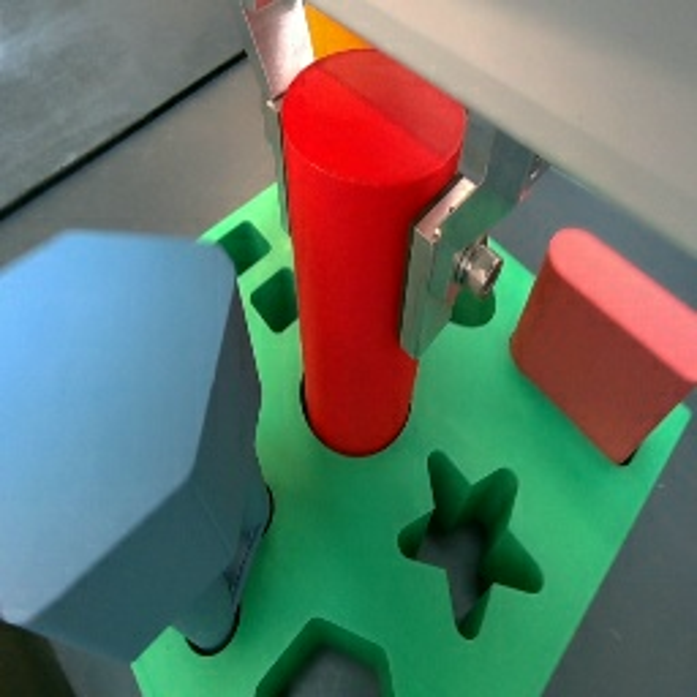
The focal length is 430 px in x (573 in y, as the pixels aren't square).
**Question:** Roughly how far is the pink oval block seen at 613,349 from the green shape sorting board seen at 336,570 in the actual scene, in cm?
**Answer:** roughly 12.3 cm

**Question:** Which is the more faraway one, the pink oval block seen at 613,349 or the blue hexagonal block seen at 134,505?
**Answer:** the pink oval block

